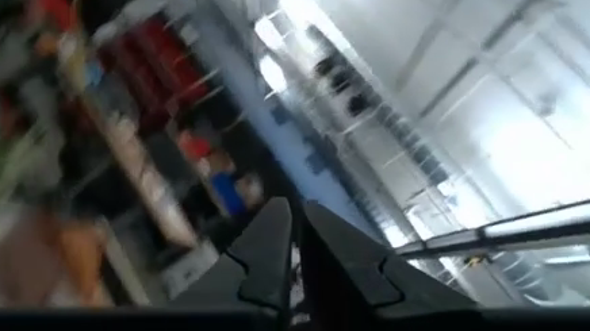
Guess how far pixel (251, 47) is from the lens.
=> 13.6 ft
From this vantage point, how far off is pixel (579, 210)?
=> 7.4 ft
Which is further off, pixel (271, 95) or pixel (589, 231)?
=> pixel (271, 95)
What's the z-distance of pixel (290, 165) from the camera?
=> 13.6 ft
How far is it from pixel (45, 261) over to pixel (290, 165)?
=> 12.1 ft
